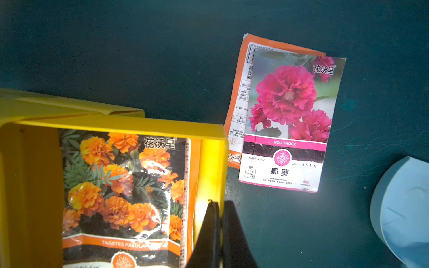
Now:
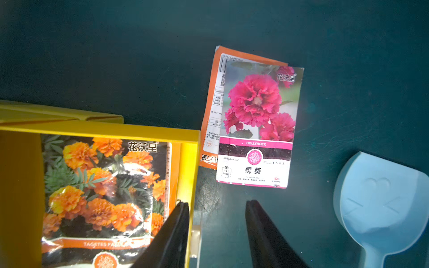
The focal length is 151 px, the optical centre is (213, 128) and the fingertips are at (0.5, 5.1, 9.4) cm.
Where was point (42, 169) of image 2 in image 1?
[61, 164]
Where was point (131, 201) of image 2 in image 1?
[148, 201]
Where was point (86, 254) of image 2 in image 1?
[104, 252]
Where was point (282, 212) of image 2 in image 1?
[309, 217]
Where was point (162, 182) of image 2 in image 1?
[180, 182]
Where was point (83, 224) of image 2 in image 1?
[101, 221]
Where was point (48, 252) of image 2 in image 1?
[69, 248]
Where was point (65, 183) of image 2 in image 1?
[83, 179]
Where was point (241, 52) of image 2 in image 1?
[271, 40]
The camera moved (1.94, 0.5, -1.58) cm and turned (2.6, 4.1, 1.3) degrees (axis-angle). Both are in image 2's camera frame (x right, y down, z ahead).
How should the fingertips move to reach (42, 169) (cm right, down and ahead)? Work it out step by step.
In image 1: (61, 164)
Lens distortion: small
Without the rotation = (61, 164) rotated by (-2.6, -4.1, -1.3) degrees = (36, 178)
Disparity in y = 178 − 169 = 9 px, too small to triangulate
Estimated depth ≈ 13.9 cm
Right of the camera ≈ -15.9 cm
Down from the camera ≈ 3.6 cm
Offset = (right, down, depth) − fingertips = (-15.9, 3.6, 13.9) − (0.5, 5.1, 9.4) = (-16.4, -1.5, 4.5) cm
Between the fingers? no
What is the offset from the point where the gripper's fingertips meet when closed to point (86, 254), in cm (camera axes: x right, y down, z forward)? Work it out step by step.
In image 1: (104, 252)
Lens distortion: small
Without the rotation = (104, 252) rotated by (-2.6, -4.1, -1.3) degrees = (85, 275)
Disparity in y = 275 − 254 = 21 px
Pixels from centre = 275 − 128 = 147 px
Depth = (focal length × move down − pixels from centre × move ahead) / disparity = (151 × 0.5 − 147 × (-1.58)) / 21 = (75.5 − (-232.26)) / 21 = 307.76 / 21 = 14.7 cm
Right of the camera ≈ -12.5 cm
Down from the camera ≈ 11.6 cm
Offset = (right, down, depth) − fingertips = (-12.5, 11.6, 14.7) − (0.5, 5.1, 9.4) = (-13.0, 6.5, 5.3) cm
Between the fingers? no
